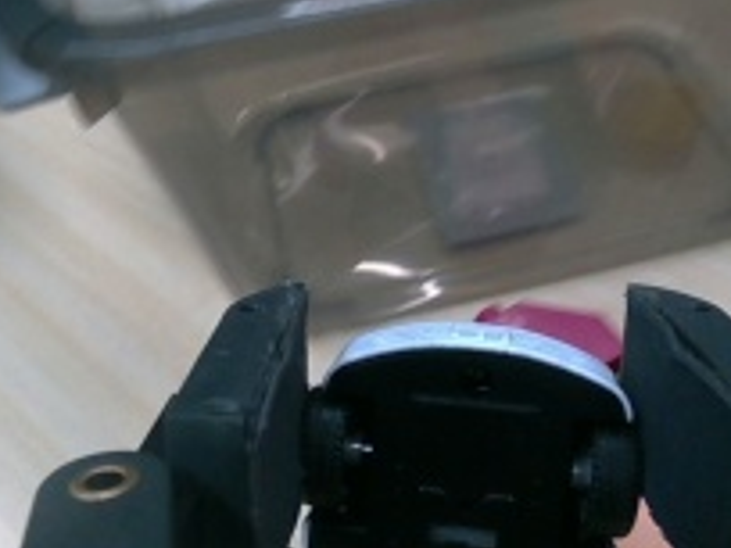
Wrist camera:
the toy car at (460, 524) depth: 9 cm.
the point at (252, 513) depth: 7 cm.
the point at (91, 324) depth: 27 cm.
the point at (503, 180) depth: 20 cm.
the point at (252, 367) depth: 8 cm.
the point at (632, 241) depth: 24 cm.
